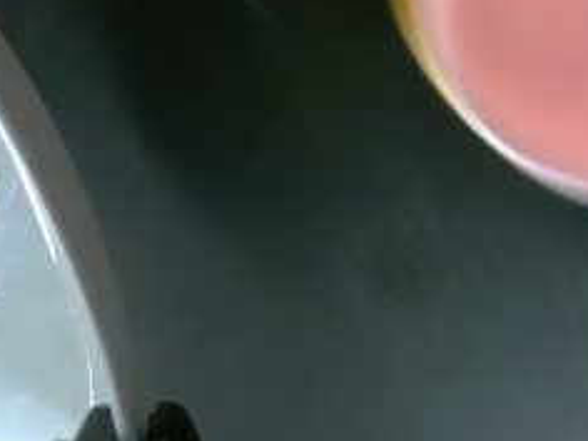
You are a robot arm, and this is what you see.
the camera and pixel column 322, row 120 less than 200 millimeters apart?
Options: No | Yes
No
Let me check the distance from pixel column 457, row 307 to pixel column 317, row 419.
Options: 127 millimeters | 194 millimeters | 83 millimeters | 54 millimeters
54 millimeters
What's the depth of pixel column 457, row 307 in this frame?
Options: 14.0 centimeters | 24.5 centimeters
24.5 centimeters
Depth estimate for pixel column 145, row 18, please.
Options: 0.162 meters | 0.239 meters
0.239 meters
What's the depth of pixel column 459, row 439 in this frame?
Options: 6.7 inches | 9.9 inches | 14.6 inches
9.9 inches
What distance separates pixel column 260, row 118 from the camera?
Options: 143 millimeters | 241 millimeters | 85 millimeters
241 millimeters
